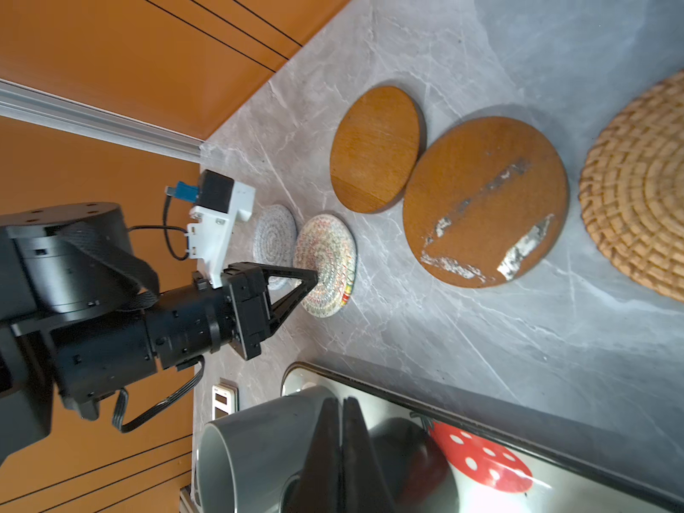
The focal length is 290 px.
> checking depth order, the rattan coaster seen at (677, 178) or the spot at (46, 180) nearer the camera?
The rattan coaster seen at (677, 178) is closer.
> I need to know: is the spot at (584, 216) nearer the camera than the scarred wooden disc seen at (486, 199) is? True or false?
true
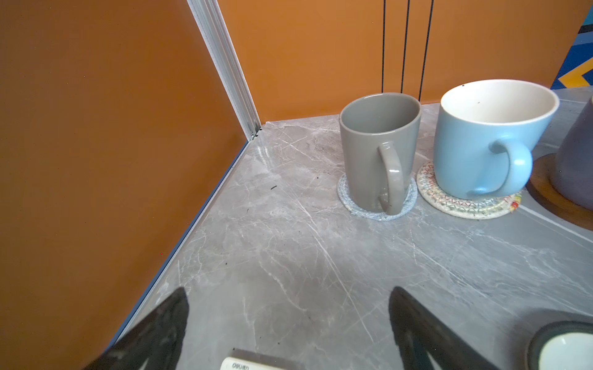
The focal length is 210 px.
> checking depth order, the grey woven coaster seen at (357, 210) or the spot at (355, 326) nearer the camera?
The spot at (355, 326) is closer.
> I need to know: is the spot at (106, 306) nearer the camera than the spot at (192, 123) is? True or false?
true
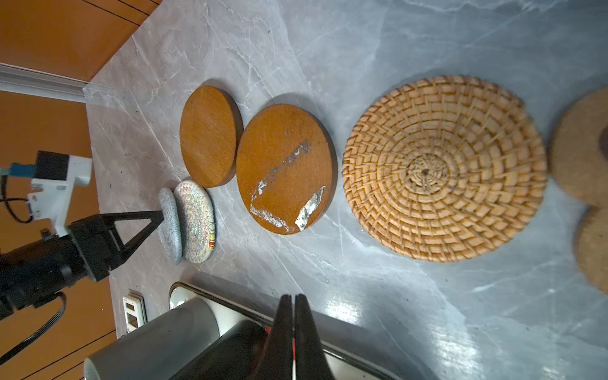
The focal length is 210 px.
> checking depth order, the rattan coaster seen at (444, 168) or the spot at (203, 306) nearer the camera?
The rattan coaster seen at (444, 168) is closer.
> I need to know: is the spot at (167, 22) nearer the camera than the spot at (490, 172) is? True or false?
false
